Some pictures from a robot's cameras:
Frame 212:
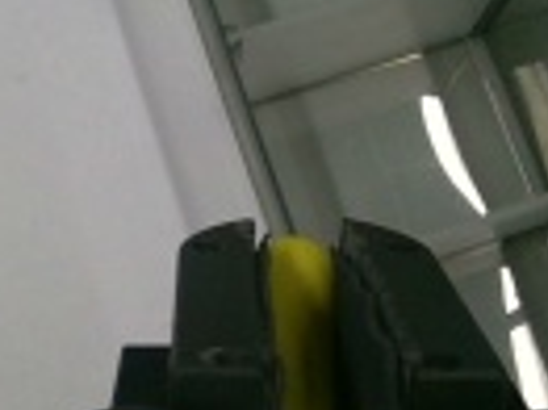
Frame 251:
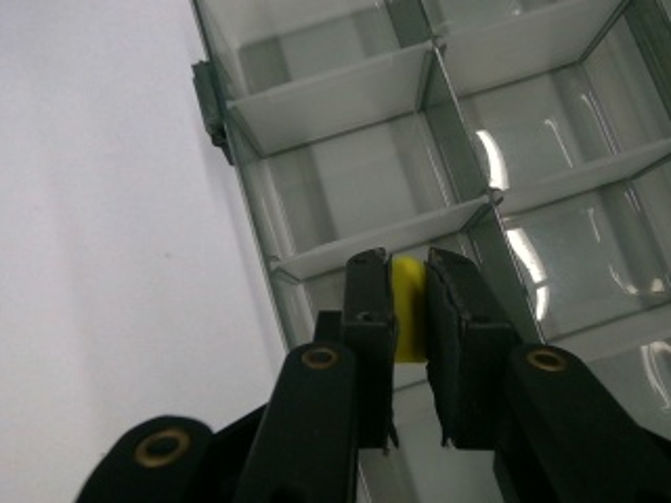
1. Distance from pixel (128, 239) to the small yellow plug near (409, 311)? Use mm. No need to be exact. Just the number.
127
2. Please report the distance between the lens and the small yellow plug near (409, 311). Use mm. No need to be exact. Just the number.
88
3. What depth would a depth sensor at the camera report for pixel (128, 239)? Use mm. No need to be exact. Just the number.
174
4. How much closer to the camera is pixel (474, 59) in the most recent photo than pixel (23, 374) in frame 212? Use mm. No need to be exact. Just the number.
55
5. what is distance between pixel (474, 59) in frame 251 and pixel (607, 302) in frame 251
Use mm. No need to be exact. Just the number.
95
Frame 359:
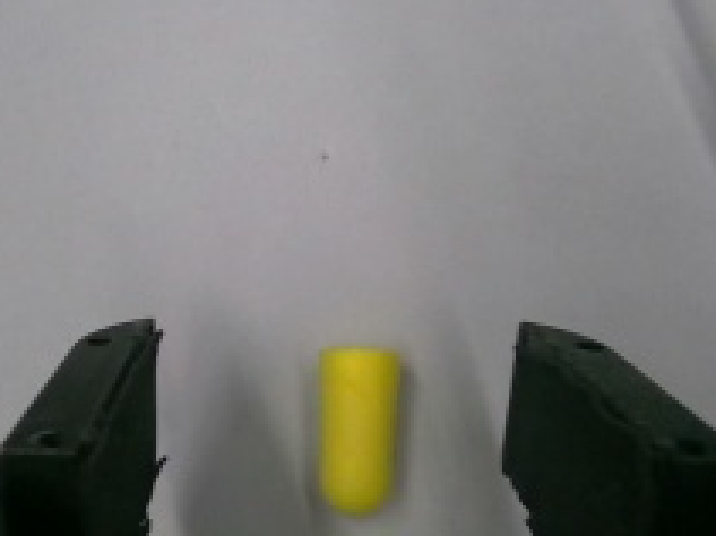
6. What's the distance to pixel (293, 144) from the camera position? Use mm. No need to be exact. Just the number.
130
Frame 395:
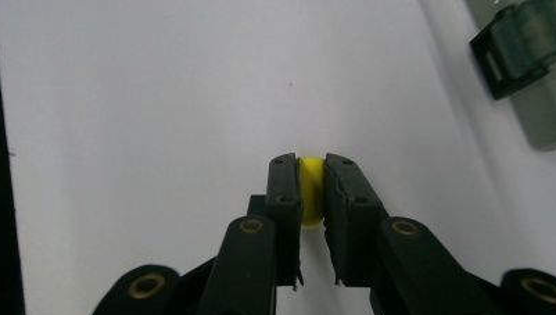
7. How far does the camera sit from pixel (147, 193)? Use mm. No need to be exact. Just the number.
129
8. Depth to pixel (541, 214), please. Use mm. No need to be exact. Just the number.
117
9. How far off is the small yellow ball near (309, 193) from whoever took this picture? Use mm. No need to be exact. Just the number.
93
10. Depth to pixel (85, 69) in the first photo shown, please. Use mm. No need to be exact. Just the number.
215
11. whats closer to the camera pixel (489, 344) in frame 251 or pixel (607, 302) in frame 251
pixel (489, 344) in frame 251
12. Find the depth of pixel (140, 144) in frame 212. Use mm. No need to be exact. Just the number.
212
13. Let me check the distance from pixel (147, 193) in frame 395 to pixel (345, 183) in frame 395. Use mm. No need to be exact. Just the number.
90
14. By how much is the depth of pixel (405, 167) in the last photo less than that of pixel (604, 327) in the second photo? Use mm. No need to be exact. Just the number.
24
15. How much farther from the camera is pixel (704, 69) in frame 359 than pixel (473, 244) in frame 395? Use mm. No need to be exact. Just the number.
21
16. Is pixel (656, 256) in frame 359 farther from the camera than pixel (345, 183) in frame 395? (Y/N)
Y.
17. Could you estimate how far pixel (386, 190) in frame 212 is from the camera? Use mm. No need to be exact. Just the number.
213
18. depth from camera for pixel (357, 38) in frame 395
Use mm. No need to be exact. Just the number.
134
